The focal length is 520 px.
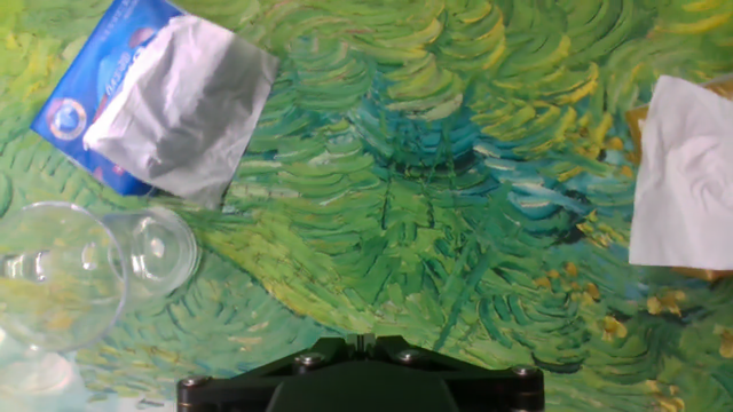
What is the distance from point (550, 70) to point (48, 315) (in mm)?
465

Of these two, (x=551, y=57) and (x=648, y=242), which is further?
(x=551, y=57)

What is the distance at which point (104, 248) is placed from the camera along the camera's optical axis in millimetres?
437

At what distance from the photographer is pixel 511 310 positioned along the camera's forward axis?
0.43 m

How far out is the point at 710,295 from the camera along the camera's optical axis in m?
0.42

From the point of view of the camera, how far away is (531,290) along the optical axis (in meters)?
0.42

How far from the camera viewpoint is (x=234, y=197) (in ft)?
1.42

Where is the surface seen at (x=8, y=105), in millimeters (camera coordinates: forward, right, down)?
(437, -305, -81)

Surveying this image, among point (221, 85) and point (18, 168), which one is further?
point (18, 168)

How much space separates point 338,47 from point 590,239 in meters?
0.26

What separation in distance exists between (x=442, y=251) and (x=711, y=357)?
23.3 centimetres

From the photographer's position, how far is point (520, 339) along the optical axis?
0.43 metres

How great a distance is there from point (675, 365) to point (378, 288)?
9.78 inches

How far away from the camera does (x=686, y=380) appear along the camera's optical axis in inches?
16.59

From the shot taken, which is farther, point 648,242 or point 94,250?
point 94,250

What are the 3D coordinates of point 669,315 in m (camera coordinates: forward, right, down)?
(0.422, 0.243, 0.092)

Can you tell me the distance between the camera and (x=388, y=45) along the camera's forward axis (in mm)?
424

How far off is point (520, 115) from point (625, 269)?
0.497 ft

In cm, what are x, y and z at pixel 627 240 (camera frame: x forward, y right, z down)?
(42.1, 20.8, 3.2)

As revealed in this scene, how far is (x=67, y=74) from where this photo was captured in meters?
0.39

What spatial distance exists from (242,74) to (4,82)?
0.21 meters
